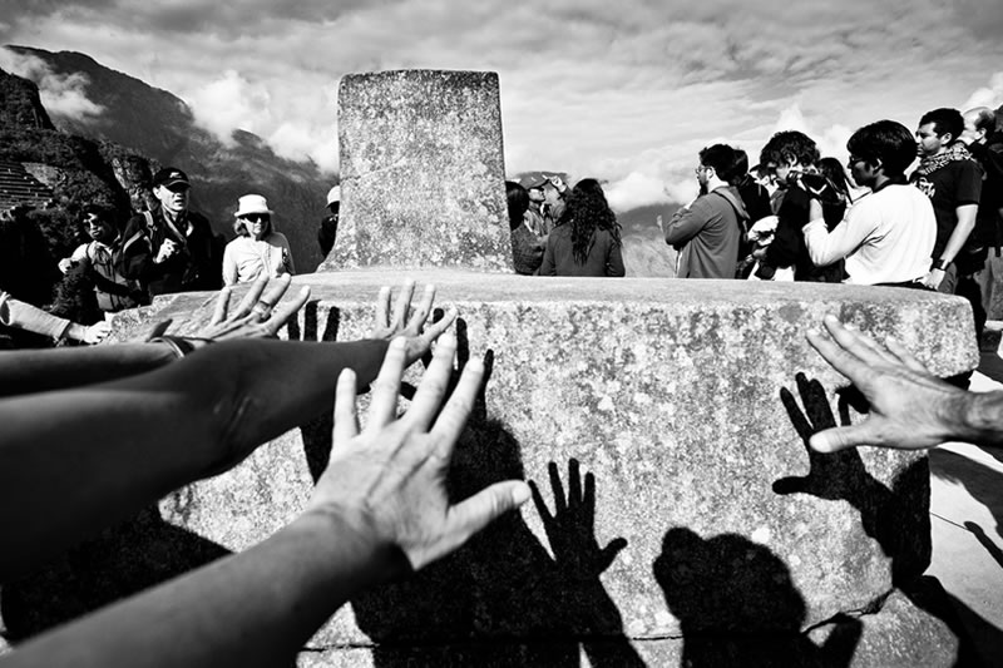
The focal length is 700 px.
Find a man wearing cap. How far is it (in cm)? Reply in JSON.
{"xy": [171, 242], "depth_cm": 391.9}
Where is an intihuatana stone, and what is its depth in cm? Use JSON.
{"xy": [641, 453], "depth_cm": 174.9}
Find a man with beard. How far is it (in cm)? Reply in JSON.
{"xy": [952, 206], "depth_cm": 348.3}
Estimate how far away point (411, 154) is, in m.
3.20
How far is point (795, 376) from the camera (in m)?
1.74
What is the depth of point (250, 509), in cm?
176.5
